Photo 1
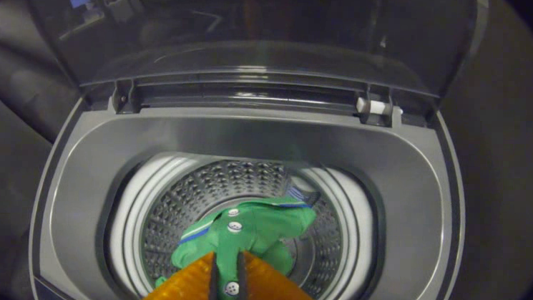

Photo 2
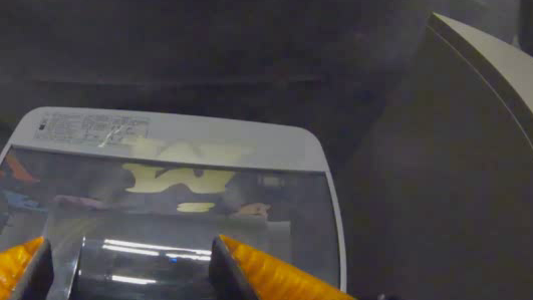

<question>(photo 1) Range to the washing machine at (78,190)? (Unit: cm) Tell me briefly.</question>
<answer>Looks like 15.9 centimetres.</answer>
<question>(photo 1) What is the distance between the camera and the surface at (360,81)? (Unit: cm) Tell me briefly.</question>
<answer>Maybe 17.8 centimetres.</answer>
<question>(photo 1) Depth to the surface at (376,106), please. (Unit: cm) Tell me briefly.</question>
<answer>18.2 centimetres from the camera.</answer>
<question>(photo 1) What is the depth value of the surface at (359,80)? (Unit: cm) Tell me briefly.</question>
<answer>About 17.7 centimetres from the camera.</answer>
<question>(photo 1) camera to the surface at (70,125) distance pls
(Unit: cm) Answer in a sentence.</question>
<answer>The surface at (70,125) sits about 17.3 centimetres away.</answer>
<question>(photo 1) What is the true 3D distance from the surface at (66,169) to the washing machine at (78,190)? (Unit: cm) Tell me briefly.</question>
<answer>Around 2.5 centimetres, point to point.</answer>
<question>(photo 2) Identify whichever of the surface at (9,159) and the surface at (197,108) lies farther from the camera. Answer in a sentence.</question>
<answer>That would be the surface at (197,108).</answer>
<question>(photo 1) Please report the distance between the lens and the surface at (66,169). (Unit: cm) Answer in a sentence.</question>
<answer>It's about 15.4 centimetres away.</answer>
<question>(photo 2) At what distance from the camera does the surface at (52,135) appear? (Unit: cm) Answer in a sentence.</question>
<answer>The camera is 28.1 centimetres from the surface at (52,135).</answer>
